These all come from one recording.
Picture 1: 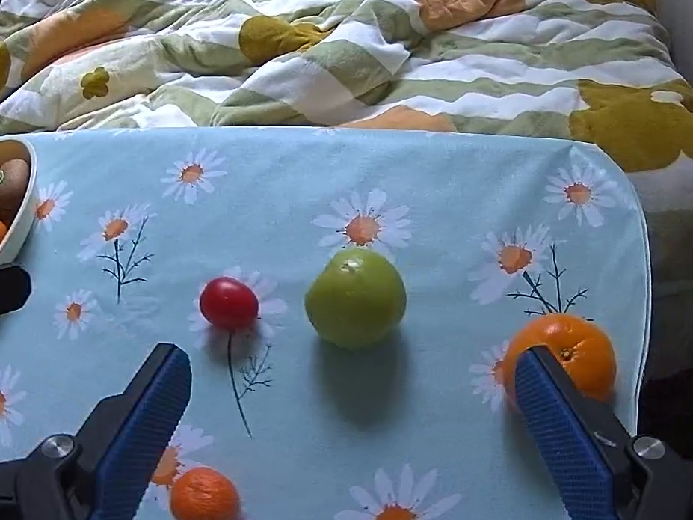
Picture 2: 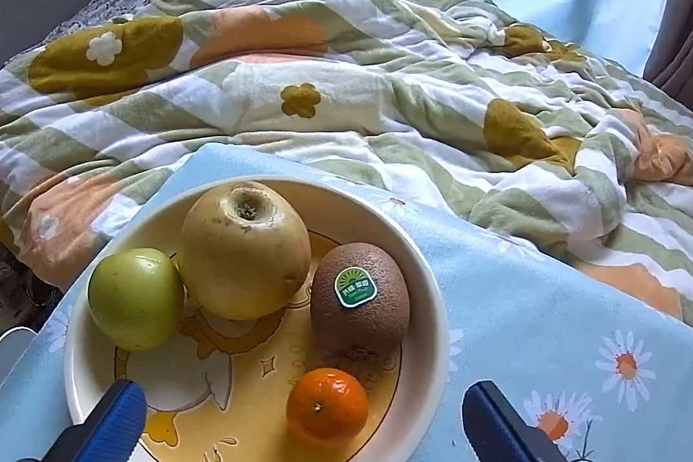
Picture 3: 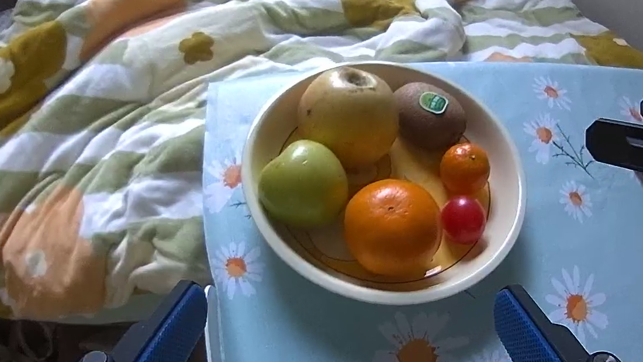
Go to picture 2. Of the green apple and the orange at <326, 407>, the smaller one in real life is the orange.
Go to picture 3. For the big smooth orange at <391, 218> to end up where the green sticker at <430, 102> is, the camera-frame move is 1.5 in to the right, 3.2 in up and 2.7 in forward.
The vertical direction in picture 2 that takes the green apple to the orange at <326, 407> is down.
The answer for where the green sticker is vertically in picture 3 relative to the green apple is up.
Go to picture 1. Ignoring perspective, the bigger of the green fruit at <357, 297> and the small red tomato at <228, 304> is the green fruit.
